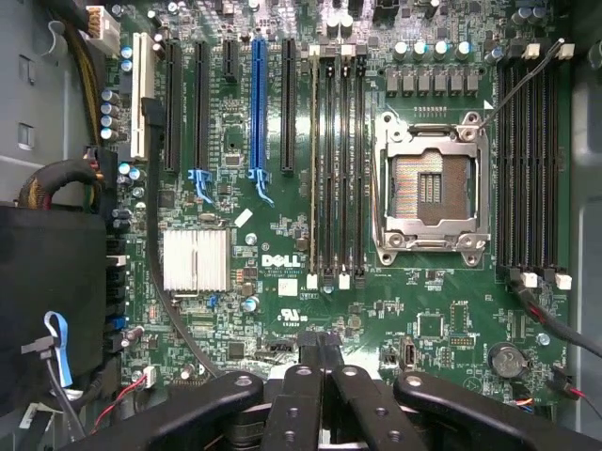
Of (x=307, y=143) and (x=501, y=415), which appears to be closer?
(x=501, y=415)

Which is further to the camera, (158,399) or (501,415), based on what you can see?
(158,399)

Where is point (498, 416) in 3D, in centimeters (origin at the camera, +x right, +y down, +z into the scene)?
(4.6, 4.3, 8.4)

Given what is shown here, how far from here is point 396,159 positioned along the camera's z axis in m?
0.25

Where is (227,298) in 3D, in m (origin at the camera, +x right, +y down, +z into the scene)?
(-0.051, 0.048, 0.259)

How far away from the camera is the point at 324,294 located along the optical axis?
253 mm

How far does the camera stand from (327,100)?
0.25 m

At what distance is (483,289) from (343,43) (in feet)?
0.63

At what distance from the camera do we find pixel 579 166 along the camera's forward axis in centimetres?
23.5

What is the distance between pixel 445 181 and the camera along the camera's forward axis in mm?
245

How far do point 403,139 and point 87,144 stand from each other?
0.723 feet

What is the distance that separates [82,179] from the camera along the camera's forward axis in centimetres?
21.2

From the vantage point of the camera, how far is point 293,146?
25.2 centimetres

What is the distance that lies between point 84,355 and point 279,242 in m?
0.14

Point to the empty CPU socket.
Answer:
[430,192]

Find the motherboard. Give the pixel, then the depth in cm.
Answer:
(283, 310), 25.5 cm

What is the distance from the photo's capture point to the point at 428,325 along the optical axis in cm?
24.8

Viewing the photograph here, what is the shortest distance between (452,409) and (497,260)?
180mm
